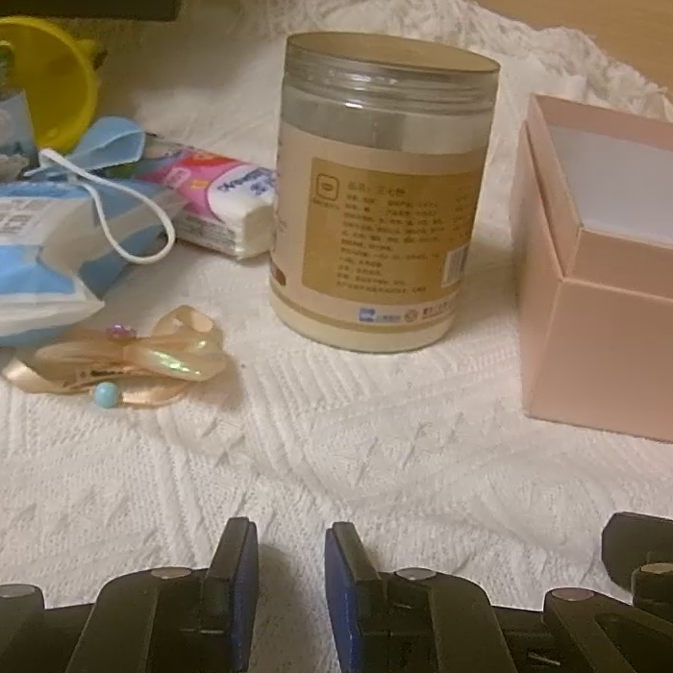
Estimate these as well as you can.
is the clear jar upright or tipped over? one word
upright
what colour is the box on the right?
light pink
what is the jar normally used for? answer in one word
storage
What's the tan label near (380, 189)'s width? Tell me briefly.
Maybe 7 cm.
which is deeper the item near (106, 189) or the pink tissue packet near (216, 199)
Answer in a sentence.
The pink tissue packet is further.
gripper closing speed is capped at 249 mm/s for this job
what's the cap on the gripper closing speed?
249 mm/s
